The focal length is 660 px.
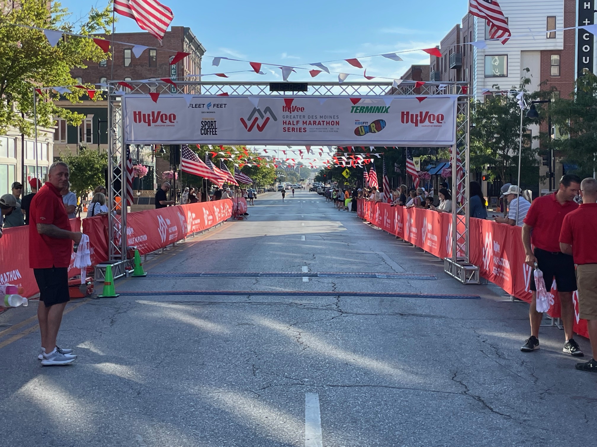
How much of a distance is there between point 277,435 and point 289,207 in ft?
168

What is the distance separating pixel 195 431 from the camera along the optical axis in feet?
15.2

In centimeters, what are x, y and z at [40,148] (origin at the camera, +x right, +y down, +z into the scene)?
(-1557, -453, 3984)

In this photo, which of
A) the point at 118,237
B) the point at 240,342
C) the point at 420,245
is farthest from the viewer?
the point at 420,245

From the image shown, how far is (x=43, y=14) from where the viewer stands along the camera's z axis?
71.9ft

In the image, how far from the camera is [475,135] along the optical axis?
38969 millimetres

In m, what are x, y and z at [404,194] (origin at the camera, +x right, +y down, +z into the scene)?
(3.99, -1.08, 24.91)

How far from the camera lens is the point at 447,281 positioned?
41.9ft

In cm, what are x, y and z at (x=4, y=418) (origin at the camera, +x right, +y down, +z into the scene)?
(-217, 144, 488)

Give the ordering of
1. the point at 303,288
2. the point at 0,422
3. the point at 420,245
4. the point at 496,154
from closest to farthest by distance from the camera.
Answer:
the point at 0,422 < the point at 303,288 < the point at 420,245 < the point at 496,154

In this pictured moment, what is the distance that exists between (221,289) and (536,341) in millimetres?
5674

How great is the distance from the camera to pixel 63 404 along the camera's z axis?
5227 millimetres

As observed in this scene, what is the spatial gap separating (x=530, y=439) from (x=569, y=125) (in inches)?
1147

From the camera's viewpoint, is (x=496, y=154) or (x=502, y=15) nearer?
(x=502, y=15)

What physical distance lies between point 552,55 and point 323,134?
47375 mm

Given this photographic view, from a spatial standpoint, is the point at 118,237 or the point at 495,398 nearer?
the point at 495,398

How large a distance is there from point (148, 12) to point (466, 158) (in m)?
6.76

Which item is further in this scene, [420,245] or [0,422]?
[420,245]

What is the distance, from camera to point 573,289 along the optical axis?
696 centimetres

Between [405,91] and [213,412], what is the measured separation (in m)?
10.9

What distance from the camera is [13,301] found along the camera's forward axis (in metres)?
6.26

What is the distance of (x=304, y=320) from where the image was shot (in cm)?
869

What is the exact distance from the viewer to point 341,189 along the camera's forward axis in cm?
5866
